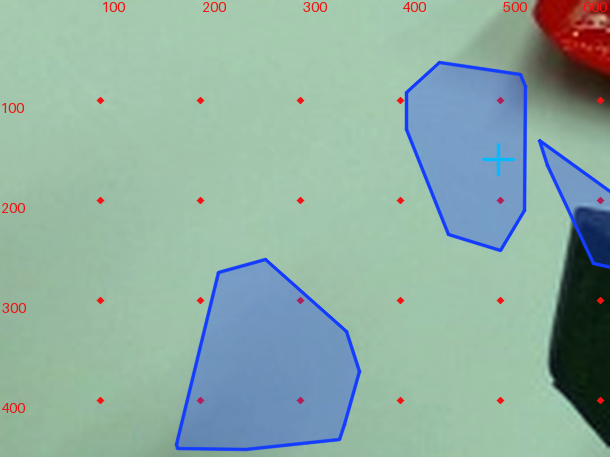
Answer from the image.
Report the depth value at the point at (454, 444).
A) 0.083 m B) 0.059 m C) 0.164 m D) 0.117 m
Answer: C
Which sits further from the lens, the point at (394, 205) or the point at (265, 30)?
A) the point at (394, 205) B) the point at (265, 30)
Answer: B
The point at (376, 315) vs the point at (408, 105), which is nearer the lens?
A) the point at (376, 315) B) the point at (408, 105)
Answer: A
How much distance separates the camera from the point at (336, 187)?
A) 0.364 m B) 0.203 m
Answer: B
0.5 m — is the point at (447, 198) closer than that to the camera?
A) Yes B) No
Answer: A
